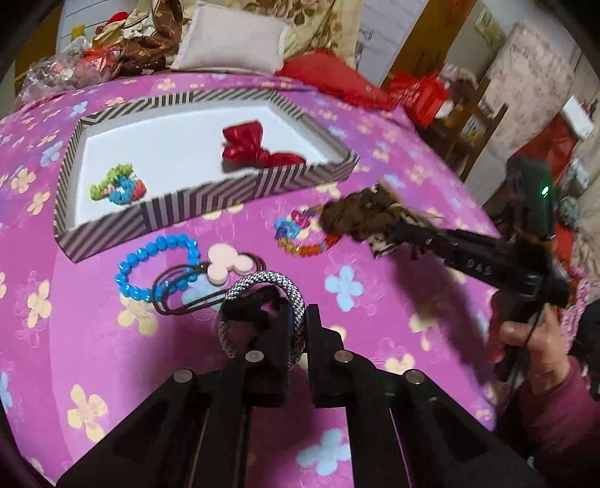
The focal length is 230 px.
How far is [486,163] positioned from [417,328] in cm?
159.5

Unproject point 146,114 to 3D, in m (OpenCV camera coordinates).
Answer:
(-0.223, -0.200, 0.234)

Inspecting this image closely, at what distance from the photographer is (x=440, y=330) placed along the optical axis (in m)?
0.204

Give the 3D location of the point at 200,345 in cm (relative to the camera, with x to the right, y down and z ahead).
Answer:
(-6.5, 6.1, 13.2)

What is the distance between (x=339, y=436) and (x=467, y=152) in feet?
5.026

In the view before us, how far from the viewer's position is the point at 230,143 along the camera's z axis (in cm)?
26.1

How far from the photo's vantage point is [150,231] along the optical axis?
162mm

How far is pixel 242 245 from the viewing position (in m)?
0.187

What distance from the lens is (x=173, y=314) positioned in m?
0.136

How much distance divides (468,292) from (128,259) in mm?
391

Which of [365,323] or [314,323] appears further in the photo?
[365,323]

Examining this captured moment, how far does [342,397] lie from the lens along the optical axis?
0.065 meters

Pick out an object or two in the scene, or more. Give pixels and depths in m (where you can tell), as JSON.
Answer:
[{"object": "blue bead bracelet", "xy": [157, 263]}, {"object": "black scrunchie", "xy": [246, 309], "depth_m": 0.129}, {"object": "pale pink mouse-head charm", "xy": [225, 263], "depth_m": 0.162}, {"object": "red bow", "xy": [251, 147], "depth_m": 0.234}, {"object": "grey-and-white braided hair ring", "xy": [261, 285]}, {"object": "striped tray", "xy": [209, 198], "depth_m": 0.176}]

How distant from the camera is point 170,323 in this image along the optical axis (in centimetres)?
13.2

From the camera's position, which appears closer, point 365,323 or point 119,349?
point 119,349

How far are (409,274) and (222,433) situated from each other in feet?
0.784

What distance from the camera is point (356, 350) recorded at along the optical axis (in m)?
0.166

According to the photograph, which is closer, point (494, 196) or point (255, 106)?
point (255, 106)
